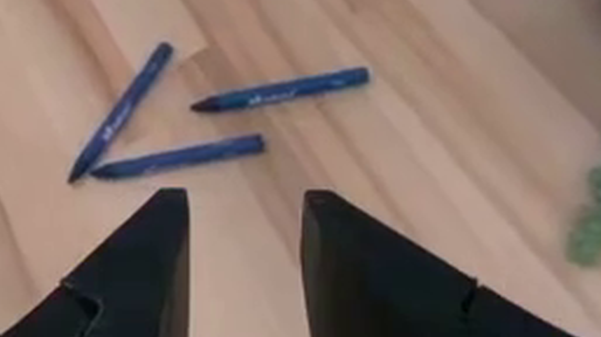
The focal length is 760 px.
**Question:** Measured from the camera, is point (61, 125) farther than point (576, 274)? Write 1 for yes and 0 for no.
**Answer:** 1

**Question:** Estimate the distance that separates point (134, 136) and the blue pens located at (279, 94). Tell me briefly.
**Answer:** Estimated: 7.6 centimeters.

**Question:** Please report the distance between the lens and point (195, 66). Answer in a sentence.
**Answer:** I'd estimate 38.9 centimeters.

**Question:** Find the distance between point (118, 246) and point (576, 274). Tell me briefly.
**Answer:** 28.5 centimeters or so.

**Question:** What distance is there between point (195, 66) and point (398, 94)? Answer in a sentence.
**Answer:** That's roughly 10.3 centimeters.

**Question:** Find which of point (127, 312) and point (398, 94) lies farther from the camera. Tell me briefly.
**Answer:** Point (398, 94).

